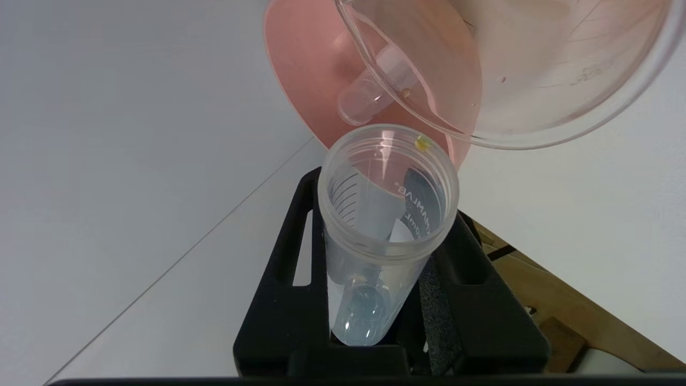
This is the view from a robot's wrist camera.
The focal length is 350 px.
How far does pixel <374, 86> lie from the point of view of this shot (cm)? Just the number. 24.7
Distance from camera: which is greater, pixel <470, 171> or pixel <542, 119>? pixel <470, 171>
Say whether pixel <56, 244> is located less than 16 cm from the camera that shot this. no
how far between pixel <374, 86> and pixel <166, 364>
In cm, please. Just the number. 46.3
